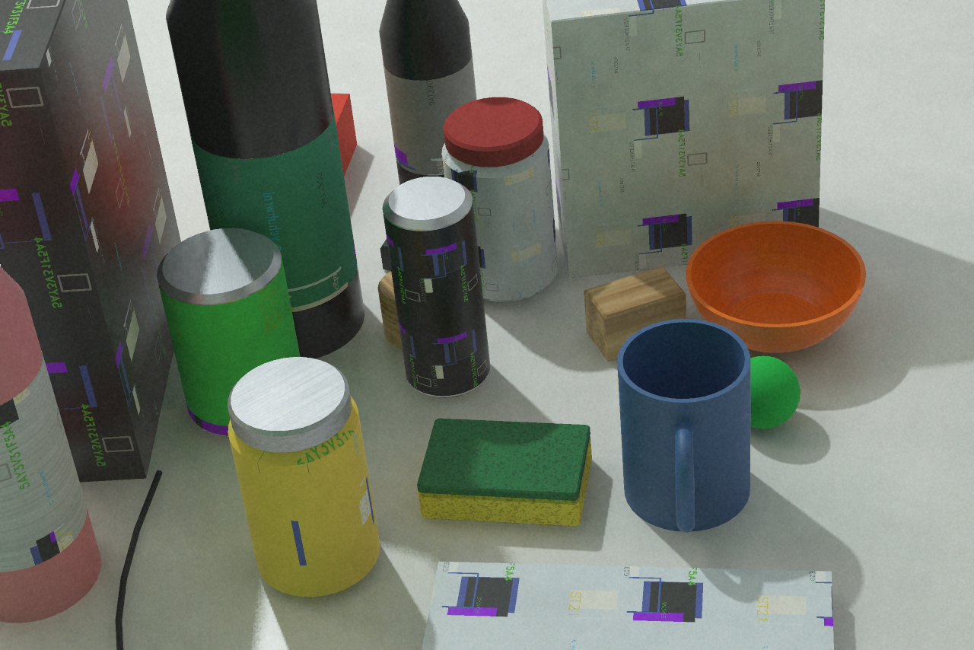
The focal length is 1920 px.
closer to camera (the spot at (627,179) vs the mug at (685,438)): The mug at (685,438).
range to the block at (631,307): 1.18 metres.
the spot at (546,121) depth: 1.43 metres.
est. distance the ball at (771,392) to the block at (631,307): 0.12 metres.
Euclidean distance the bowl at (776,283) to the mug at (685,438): 0.25 metres.
